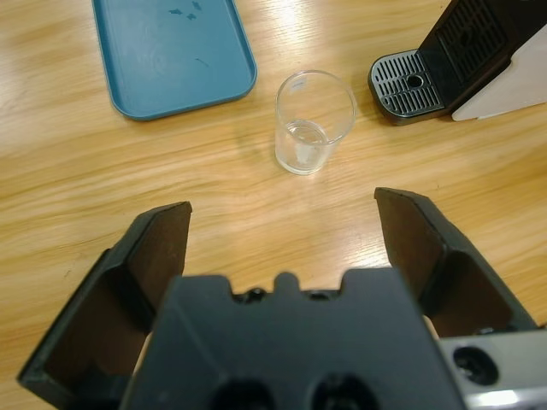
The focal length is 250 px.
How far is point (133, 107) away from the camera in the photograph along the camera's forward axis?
293 mm

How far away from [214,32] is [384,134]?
0.816 feet

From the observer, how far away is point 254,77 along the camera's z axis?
303mm

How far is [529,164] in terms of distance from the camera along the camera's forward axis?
1.054ft

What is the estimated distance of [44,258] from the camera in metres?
0.260

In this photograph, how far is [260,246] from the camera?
10.98 inches

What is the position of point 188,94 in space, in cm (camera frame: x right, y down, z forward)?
(-10.8, -15.1, 30.0)

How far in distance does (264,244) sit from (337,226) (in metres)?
0.085

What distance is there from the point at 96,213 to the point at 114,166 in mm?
55

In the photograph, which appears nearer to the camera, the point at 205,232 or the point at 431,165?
the point at 205,232

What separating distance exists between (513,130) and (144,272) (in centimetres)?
45.1

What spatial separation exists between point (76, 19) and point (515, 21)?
18.76 inches

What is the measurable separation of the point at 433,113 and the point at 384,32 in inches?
5.52

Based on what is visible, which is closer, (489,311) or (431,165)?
(489,311)

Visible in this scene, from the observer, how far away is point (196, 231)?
0.276m

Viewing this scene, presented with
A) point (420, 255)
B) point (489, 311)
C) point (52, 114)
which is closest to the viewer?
point (489, 311)

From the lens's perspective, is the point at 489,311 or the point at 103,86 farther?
the point at 103,86

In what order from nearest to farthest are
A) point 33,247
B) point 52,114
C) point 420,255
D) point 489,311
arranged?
point 489,311
point 420,255
point 33,247
point 52,114

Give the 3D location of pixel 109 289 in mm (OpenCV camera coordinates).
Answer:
(-49, 20, 73)

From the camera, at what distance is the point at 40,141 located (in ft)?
0.920

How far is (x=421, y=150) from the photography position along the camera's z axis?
31.3 centimetres

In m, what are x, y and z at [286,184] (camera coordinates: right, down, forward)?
(0.009, -0.043, 0.294)

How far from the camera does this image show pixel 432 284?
81mm
